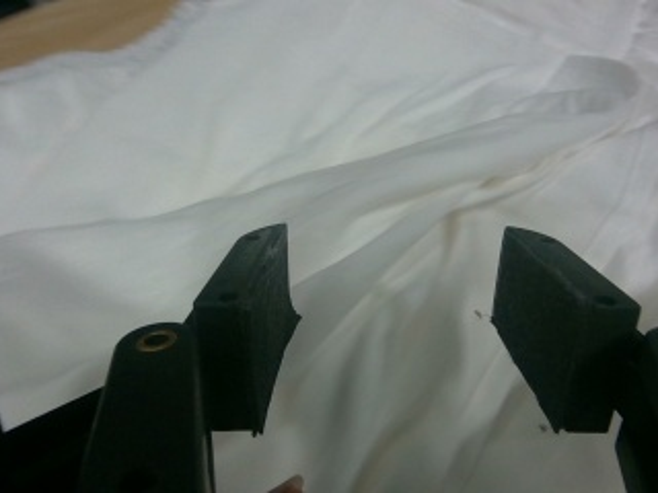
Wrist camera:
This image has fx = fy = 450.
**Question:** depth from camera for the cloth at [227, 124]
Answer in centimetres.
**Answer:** 23.0 centimetres

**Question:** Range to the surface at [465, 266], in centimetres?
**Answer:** 17.5 centimetres

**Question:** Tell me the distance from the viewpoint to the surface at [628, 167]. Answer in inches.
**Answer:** 7.8 inches

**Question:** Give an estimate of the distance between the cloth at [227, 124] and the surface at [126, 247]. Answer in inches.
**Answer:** 3.1 inches

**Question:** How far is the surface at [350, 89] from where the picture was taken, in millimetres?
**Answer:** 234 millimetres

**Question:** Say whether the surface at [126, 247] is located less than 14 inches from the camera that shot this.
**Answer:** yes

